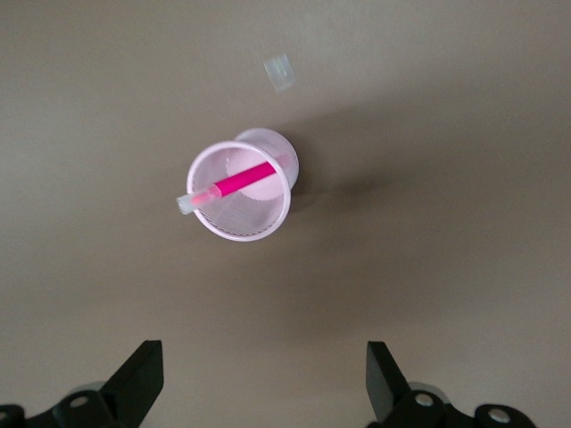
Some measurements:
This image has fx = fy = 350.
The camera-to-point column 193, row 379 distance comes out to 52.8 cm.
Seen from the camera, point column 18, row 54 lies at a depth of 35.8 cm.
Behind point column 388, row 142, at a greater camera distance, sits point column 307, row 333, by 11.5 cm.
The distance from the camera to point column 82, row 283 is 47.7 cm.
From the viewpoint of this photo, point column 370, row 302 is 42.9 cm away.
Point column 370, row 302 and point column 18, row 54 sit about 47.8 cm from each other.
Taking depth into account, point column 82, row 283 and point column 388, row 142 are 44.1 cm apart.
